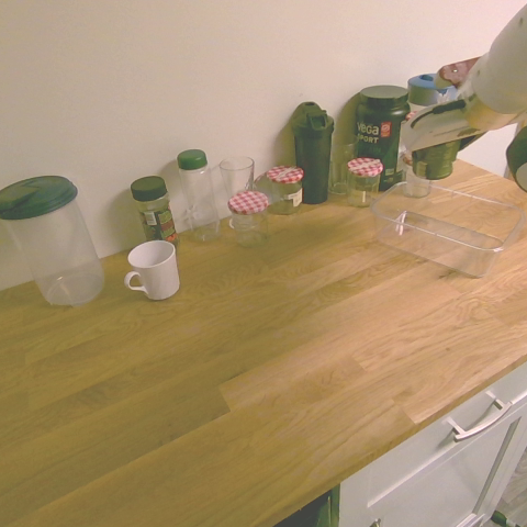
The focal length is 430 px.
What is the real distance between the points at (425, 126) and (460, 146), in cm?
18.4
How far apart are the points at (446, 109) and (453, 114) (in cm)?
2.4
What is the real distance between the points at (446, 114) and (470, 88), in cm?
4.5
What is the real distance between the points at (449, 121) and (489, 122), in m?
0.049
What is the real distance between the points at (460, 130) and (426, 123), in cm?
7.0
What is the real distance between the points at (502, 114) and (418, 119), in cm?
10.1
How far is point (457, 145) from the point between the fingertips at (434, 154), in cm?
3.9
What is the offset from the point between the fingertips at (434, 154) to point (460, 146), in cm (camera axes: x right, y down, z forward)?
3.6, -0.7, -2.5
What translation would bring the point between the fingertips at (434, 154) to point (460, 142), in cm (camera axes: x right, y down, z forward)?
3.5, -1.3, -2.9
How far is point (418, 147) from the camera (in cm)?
64.4
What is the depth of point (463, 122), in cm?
59.5
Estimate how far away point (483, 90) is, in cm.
53.1
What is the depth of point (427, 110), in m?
0.589
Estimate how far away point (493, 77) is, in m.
0.507
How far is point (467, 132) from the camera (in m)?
0.641
